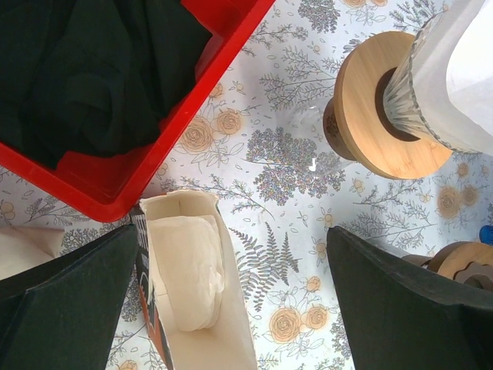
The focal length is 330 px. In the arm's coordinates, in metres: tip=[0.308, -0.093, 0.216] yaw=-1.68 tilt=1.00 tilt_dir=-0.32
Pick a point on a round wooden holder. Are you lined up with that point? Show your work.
Round wooden holder: pixel (402, 157)
Spot straight below the gripper: (198, 226)
Offset right in the image ≈ 0.158 m
Offset up in the image ≈ 0.054 m
Image right, in the arm's axes = (cos(yaw), sin(yaw)) = (cos(-1.68), sin(-1.68)) = (-0.109, -0.994)
Image up, in the arm's axes = (-sin(yaw), cos(yaw)) = (0.994, -0.109)
Move = offset right × image right + offset up × image up = 0.158 × (-0.109, -0.994) + 0.054 × (0.994, -0.109) = (0.036, -0.163) m
Goal = tip + move = (0.308, -0.093) + (0.036, -0.163) = (0.344, -0.256) m
Length of the move = √(0.036² + (-0.163)²) = 0.167 m
Lined up (within 0.02 m)? 0.167 ≥ 0.02, so no
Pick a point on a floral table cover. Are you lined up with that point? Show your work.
Floral table cover: pixel (416, 215)
Spot straight below the gripper: (198, 226)
Offset right in the image ≈ 0.323 m
Offset up in the image ≈ 0.012 m
Image right, in the arm's axes = (cos(yaw), sin(yaw)) = (cos(-1.68), sin(-1.68)) = (-0.109, -0.994)
Image up, in the arm's axes = (-sin(yaw), cos(yaw)) = (0.994, -0.109)
Move = offset right × image right + offset up × image up = 0.323 × (-0.109, -0.994) + 0.012 × (0.994, -0.109) = (-0.023, -0.322) m
Goal = tip + move = (0.308, -0.093) + (-0.023, -0.322) = (0.285, -0.415) m
Length of the move = √((-0.023)² + (-0.322)²) = 0.323 m
Lined up (within 0.02 m)? 0.323 ≥ 0.02, so no
